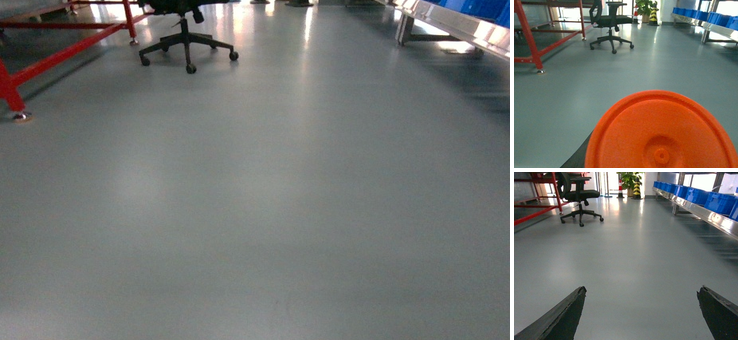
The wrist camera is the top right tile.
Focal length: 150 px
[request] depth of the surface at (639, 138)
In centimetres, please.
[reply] The depth is 8.3 cm.
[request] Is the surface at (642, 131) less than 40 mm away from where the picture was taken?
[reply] Nope.
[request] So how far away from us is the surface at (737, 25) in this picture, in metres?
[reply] The depth is 1.667 m.
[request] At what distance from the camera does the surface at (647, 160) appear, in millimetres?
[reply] Somewhere near 80 mm.
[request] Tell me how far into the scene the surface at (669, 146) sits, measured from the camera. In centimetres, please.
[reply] 8.2 cm or so.
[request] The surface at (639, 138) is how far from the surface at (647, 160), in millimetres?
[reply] That's roughly 12 mm.
